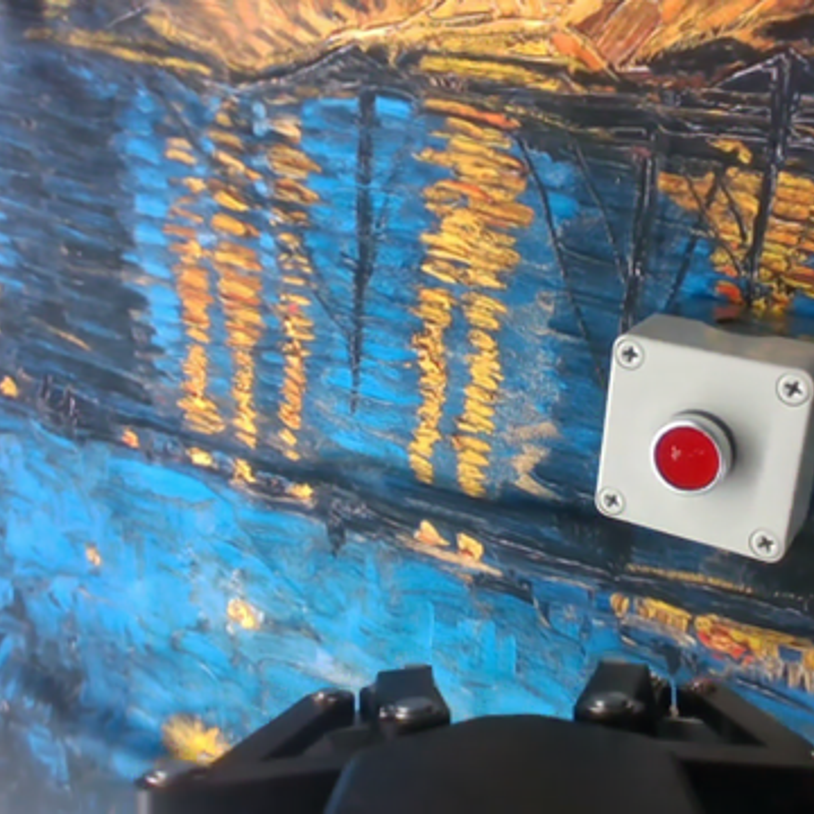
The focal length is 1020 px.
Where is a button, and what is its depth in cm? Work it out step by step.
Pixel: (690, 444)
Edge pixels: (664, 481), (720, 425)
Apparent size = √((720 − 664)² + (481 − 425)²) = 79 px
Actual size ≈ 2.9 cm
Distance from the camera = focal length × actual size / apparent size = 1020 × 2.9 / 79 = 37.4 cm
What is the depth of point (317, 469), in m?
0.570
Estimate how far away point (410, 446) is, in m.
0.538
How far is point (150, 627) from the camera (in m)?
0.670
